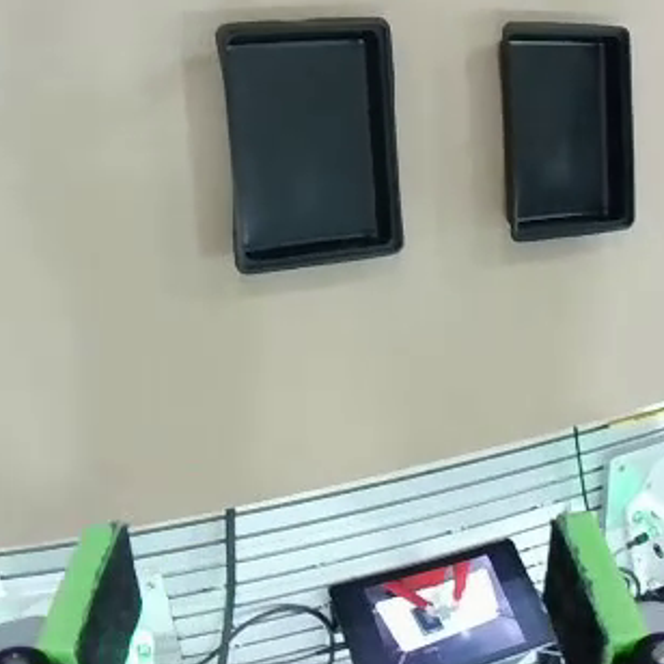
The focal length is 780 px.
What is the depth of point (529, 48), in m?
0.662
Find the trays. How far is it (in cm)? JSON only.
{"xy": [309, 141], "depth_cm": 61.6}
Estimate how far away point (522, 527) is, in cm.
94.7
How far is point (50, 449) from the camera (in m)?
0.604
